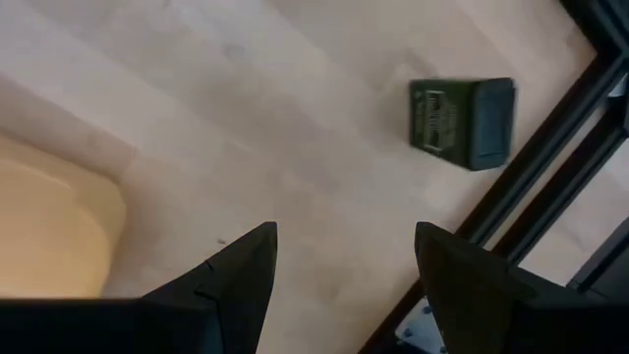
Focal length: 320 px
(1) The spot at (475, 262) closer than 10 cm to the lens? Write 1 for yes and 0 for no.
Solution: 1
(2) The spot at (58, 235) closer than 10 cm to the lens? Write 1 for yes and 0 for no.
Solution: 0
(3) The spot at (113, 91) closer than 40 cm to the lens? Write 1 for yes and 0 for no.
Solution: 1
